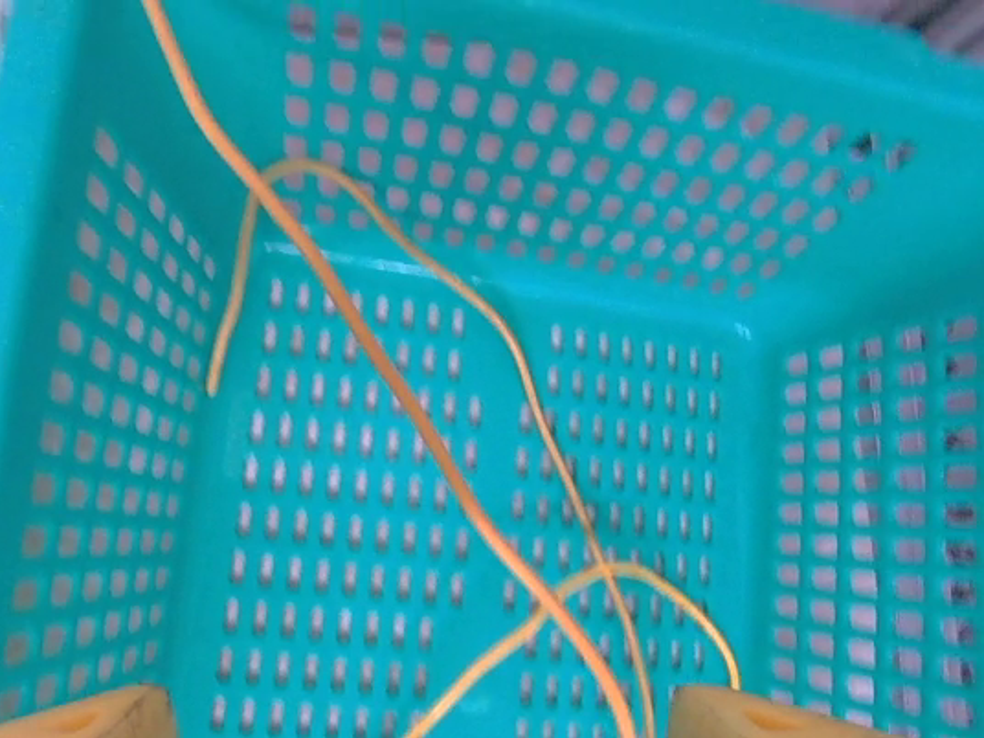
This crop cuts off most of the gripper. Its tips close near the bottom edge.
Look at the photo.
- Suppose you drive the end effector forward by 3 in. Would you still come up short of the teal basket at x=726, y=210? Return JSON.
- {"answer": true}
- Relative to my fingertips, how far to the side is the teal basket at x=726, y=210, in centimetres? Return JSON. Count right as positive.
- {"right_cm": 9.2}
